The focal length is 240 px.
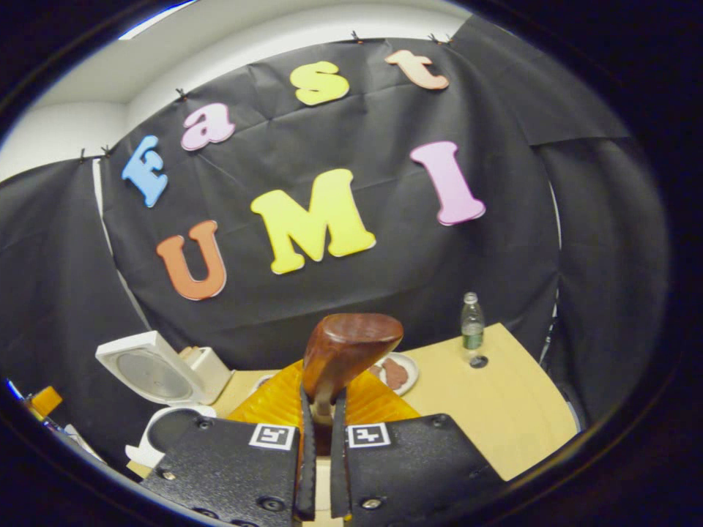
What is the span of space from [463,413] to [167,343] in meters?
0.660

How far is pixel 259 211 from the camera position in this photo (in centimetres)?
72.7

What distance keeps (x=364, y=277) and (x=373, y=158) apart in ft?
1.447

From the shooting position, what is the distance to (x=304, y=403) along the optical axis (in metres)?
0.086

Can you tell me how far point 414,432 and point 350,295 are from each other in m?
0.705

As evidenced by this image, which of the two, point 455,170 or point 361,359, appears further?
point 455,170

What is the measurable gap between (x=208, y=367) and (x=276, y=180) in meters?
0.761

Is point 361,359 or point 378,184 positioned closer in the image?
point 361,359

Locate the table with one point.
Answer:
(507,402)

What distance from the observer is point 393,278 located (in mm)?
747

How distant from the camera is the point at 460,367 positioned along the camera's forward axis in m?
0.542

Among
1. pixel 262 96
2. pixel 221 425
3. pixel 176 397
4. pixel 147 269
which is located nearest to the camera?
pixel 221 425

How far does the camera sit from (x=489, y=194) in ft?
2.246

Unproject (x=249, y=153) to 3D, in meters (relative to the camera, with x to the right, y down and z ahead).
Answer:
(-0.343, -0.446, 0.688)

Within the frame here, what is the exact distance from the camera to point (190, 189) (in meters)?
0.697

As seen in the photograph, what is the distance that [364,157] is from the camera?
2.281ft

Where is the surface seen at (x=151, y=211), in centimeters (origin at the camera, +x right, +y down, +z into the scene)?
(-81.7, -26.0, 69.2)

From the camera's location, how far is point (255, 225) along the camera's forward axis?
735mm
